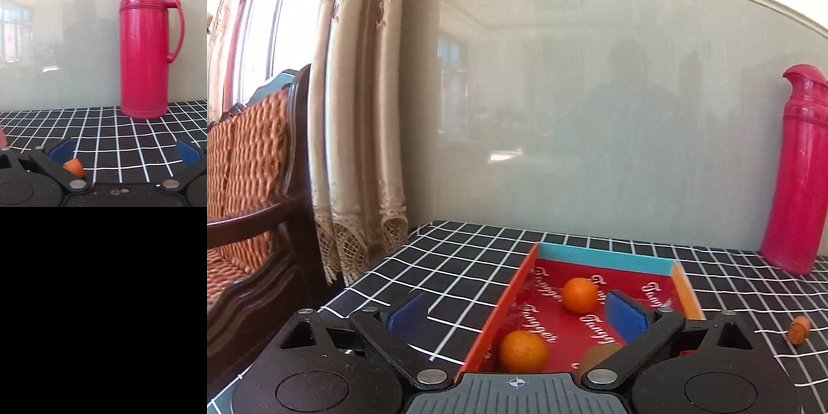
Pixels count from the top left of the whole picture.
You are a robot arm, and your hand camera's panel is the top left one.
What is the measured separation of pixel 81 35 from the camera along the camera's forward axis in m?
0.448

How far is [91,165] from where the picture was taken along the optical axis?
246 millimetres

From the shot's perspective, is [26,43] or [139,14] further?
[26,43]

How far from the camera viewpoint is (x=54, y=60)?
0.474m

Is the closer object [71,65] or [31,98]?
[71,65]

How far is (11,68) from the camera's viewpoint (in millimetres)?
485

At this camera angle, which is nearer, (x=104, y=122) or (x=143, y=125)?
(x=143, y=125)

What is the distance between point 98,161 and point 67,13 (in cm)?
42.4

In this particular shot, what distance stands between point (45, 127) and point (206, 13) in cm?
61.9

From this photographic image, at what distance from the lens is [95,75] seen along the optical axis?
1.590 ft

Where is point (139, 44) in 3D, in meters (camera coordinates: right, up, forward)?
(0.082, 0.140, 0.344)

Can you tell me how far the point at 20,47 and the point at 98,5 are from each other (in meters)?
0.289

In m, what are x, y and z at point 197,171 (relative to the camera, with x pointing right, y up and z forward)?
(0.042, -0.032, 0.058)

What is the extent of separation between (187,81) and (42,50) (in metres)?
0.493

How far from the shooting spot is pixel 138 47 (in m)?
0.348

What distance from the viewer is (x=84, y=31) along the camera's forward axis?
1.451 feet

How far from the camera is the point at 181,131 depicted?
31.4 cm

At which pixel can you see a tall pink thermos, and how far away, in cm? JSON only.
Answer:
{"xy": [145, 48], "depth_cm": 34.3}
